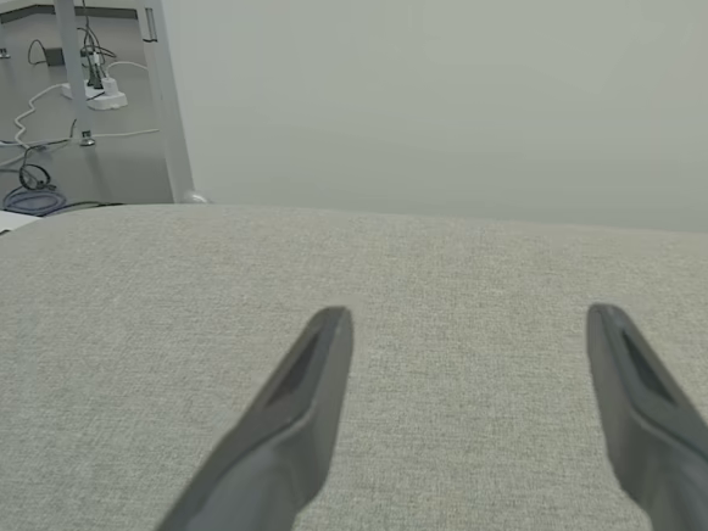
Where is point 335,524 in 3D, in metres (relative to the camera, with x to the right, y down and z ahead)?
(-0.007, 0.101, 0.230)

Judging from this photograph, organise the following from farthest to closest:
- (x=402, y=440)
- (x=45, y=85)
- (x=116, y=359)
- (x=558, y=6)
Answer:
(x=45, y=85)
(x=558, y=6)
(x=116, y=359)
(x=402, y=440)

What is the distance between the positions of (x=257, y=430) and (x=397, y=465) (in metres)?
0.186

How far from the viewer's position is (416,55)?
2.070ft

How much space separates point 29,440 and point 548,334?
0.256 m

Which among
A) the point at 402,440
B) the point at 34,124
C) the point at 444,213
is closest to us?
the point at 402,440

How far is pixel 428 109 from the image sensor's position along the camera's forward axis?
660mm

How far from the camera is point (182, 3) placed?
0.659 metres

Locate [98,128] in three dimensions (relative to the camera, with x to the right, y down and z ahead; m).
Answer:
(-0.699, -0.379, 1.762)

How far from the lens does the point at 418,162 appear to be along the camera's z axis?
27.44 inches

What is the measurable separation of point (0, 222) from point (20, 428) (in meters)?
0.717

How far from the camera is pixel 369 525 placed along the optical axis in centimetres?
22.8

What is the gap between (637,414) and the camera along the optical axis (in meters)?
0.075

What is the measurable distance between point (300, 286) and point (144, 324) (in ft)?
0.291

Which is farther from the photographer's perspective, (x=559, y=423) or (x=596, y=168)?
(x=596, y=168)

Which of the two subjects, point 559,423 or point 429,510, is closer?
point 429,510

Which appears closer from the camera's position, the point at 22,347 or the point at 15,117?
the point at 22,347

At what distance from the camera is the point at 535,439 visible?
25.6cm

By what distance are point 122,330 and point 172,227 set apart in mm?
134

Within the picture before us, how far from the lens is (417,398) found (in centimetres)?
28.2

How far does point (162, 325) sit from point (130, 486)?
0.360 ft

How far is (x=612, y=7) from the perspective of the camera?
1.843 ft

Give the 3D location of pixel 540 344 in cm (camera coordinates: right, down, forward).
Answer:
(10.1, 4.3, 31.1)
